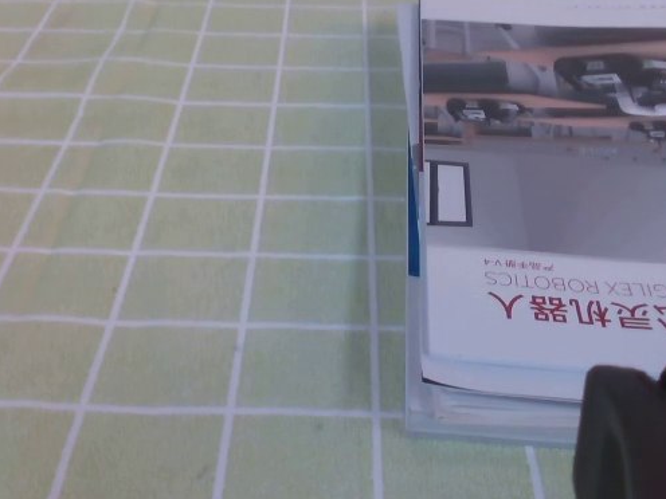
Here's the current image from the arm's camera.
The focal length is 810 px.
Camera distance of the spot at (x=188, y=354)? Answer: 300 mm
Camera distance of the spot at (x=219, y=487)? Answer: 257 mm
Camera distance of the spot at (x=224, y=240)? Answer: 348 mm
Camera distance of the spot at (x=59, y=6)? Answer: 526 mm
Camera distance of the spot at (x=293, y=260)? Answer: 336 mm
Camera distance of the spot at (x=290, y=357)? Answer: 297 mm
